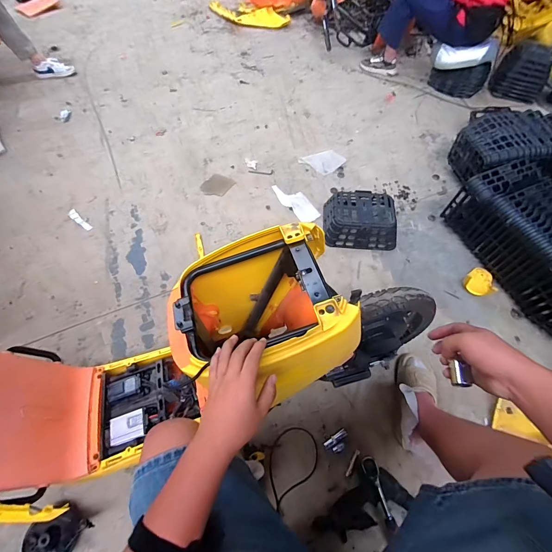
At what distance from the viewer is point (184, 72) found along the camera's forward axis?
6.931ft

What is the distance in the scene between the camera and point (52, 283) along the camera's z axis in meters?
1.19

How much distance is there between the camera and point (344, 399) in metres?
0.97

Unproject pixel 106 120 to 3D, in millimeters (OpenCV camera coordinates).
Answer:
(-1002, -918, 1826)

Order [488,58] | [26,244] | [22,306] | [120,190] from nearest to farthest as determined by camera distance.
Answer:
[22,306]
[26,244]
[120,190]
[488,58]

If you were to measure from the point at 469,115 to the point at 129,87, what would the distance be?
82.60 inches

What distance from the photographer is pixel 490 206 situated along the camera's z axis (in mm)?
1150

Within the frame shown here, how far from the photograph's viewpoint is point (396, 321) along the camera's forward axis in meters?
0.85

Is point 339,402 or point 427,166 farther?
point 427,166

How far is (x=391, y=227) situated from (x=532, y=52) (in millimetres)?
1650

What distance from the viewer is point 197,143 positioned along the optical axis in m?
1.71

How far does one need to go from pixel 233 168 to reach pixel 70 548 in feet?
4.92

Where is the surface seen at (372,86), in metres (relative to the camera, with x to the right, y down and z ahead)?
(0.641, -1.255, 2.051)

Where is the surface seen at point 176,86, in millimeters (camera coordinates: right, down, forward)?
(-648, -1234, 2016)

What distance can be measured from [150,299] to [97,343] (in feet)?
0.75

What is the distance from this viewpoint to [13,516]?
1.993ft

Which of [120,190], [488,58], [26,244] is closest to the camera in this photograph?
[26,244]

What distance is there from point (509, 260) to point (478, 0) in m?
1.51

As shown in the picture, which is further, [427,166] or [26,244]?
[427,166]

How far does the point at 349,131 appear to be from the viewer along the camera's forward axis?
1.78 meters

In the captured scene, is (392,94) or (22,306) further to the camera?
(392,94)

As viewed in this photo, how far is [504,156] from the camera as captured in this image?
4.306ft

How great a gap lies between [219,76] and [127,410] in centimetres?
214.6
